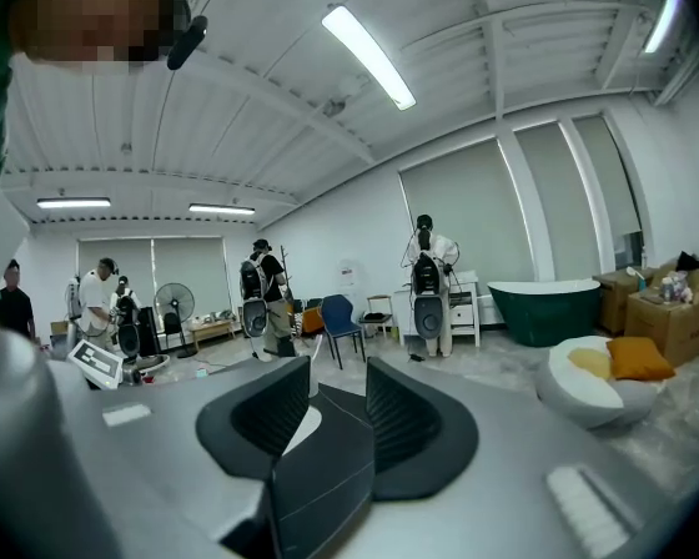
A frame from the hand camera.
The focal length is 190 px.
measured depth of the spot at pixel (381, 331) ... 2.9 m
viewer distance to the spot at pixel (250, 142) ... 1.8 m
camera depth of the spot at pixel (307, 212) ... 3.7 m
